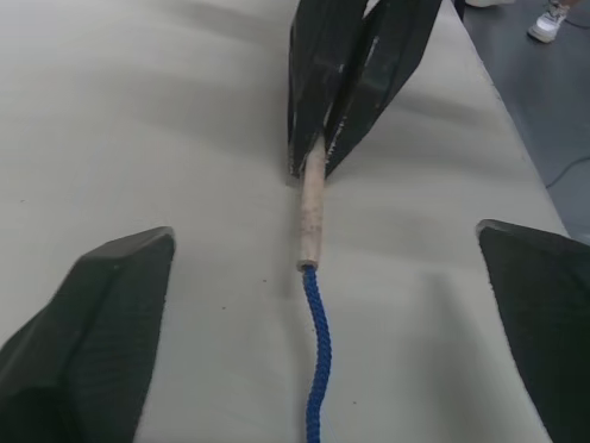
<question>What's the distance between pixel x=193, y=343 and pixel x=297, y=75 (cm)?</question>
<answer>6.7 centimeters.</answer>
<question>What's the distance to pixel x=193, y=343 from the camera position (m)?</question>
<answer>0.098 meters.</answer>
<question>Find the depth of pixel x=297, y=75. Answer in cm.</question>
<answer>11.4 centimeters.</answer>
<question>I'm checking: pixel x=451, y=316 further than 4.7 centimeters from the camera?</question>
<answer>Yes.</answer>
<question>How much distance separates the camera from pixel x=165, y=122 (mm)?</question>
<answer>135 millimeters.</answer>
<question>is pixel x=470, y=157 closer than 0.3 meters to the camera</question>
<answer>Yes.</answer>
